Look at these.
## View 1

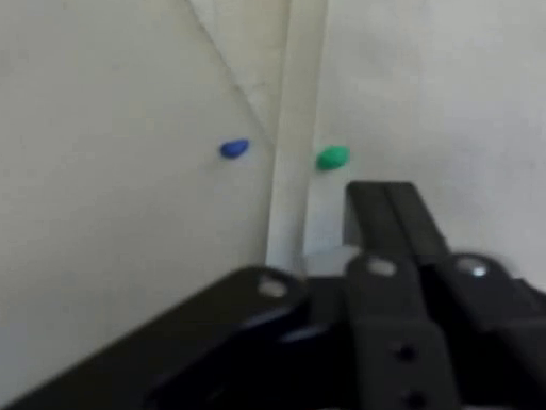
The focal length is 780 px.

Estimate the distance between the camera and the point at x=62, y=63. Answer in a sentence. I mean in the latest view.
It's about 0.173m away.
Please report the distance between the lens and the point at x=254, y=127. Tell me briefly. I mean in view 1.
Maybe 0.185m.
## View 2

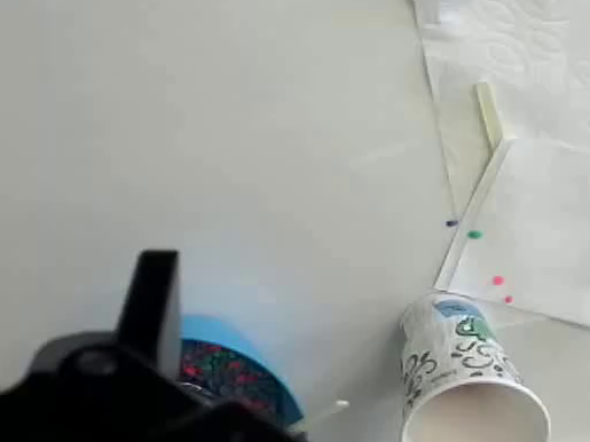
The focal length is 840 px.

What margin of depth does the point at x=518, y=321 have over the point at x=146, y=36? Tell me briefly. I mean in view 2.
Roughly 0.099m farther from the camera.
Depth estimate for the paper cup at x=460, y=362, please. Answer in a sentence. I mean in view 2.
The camera is 0.512m from the paper cup at x=460, y=362.
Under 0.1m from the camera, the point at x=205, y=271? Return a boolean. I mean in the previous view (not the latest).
False
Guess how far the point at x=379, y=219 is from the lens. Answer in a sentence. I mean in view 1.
The camera is 0.153m from the point at x=379, y=219.
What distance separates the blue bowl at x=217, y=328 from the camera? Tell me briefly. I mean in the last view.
0.579m or so.
